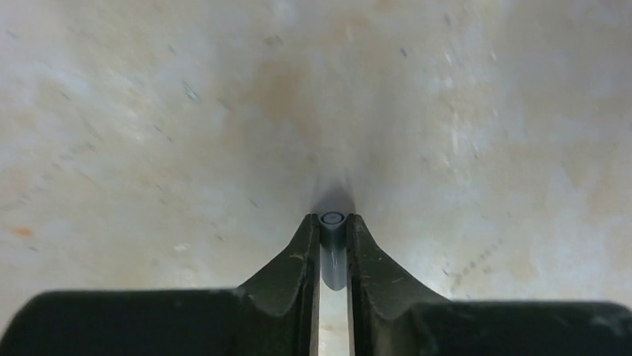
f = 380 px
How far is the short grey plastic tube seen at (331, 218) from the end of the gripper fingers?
0.003 meters
